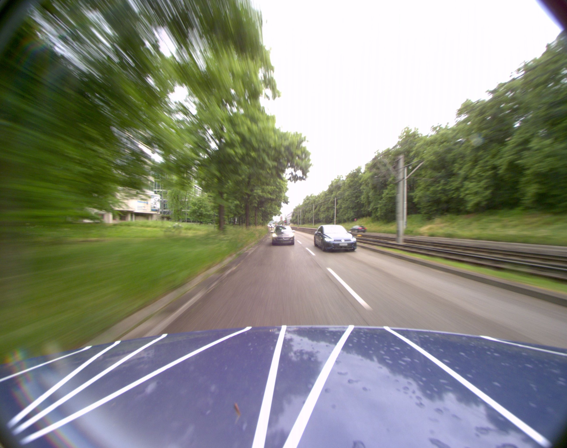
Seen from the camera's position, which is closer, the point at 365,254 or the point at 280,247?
the point at 365,254

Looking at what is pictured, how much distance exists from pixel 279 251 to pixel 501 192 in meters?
27.1

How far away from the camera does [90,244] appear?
1554cm

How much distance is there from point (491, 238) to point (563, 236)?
14.4 ft

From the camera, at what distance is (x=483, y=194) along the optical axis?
22.0 metres

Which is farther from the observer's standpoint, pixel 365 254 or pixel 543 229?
pixel 543 229

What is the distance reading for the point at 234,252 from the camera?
9.02m

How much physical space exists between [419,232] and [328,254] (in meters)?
24.0

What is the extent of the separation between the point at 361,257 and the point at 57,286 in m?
9.68

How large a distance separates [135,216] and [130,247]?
46.3 meters

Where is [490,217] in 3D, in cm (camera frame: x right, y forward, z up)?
(2291, 2212, 95)

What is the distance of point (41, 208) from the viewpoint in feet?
7.90

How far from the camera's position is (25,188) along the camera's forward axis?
233 cm

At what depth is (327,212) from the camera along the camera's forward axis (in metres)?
79.8

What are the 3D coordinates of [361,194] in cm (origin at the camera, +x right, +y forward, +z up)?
(2249, 5791, 923)

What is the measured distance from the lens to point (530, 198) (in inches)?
722

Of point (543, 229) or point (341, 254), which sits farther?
point (543, 229)

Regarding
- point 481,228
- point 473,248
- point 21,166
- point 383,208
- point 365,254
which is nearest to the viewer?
point 21,166

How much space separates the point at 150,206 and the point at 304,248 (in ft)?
152

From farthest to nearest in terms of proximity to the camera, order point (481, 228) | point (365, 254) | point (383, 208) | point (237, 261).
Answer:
point (383, 208) → point (481, 228) → point (365, 254) → point (237, 261)

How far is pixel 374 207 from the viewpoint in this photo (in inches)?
1773

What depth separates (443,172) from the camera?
28.8 metres

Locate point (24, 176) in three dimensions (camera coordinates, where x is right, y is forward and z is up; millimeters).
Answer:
(-3121, 2390, 601)
